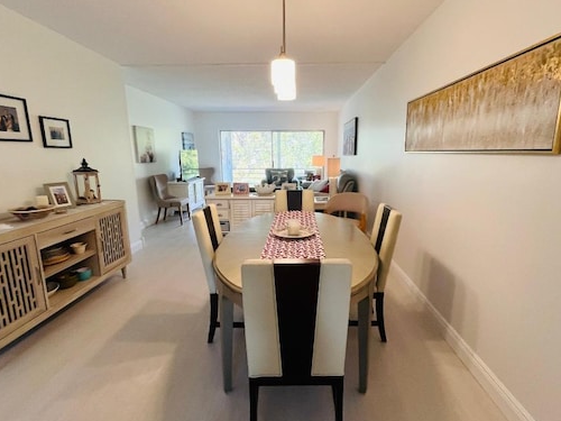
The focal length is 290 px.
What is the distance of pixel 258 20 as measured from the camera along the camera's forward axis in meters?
2.40

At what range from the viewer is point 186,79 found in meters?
4.40

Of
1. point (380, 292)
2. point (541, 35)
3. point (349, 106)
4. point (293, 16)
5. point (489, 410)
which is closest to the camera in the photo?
point (541, 35)

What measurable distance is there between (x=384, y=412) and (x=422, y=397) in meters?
0.25

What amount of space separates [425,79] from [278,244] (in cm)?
185

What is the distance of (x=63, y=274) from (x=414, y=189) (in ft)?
10.4

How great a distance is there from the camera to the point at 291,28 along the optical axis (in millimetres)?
2557

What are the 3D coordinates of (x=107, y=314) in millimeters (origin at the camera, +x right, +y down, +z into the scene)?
(-1435, 870, 2477)

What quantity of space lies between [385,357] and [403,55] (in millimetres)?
2778

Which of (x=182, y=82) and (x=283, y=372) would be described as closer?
(x=283, y=372)

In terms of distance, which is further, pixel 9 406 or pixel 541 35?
pixel 9 406

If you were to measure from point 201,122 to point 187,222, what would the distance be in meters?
3.74

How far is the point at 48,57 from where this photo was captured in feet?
8.88

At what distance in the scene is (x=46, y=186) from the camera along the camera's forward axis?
8.53ft

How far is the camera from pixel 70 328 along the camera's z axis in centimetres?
230

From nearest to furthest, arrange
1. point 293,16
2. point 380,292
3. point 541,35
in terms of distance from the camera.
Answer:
point 541,35
point 380,292
point 293,16

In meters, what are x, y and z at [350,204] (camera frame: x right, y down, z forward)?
(0.76, -0.06, 3.09)

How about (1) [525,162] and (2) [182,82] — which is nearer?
(1) [525,162]

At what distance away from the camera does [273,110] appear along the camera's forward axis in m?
7.99

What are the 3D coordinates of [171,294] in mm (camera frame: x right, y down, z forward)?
(-1026, 797, 2791)

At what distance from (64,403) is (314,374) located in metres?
1.39

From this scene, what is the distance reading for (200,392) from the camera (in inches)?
64.9

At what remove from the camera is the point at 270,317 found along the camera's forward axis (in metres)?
1.20
